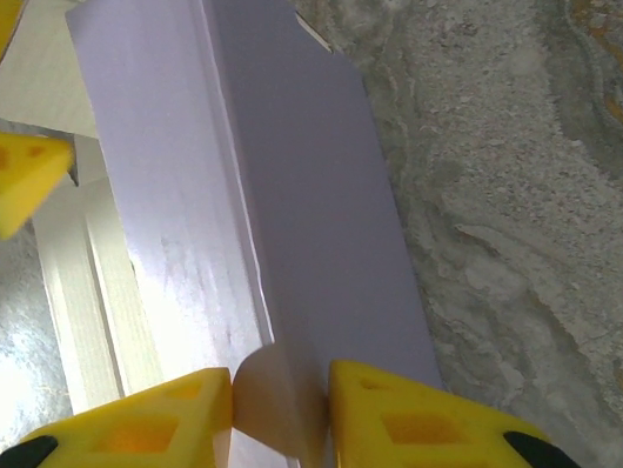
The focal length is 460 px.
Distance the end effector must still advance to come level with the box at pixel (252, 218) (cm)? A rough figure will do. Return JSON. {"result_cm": 1}
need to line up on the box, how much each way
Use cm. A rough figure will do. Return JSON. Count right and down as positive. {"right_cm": -1, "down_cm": -3}
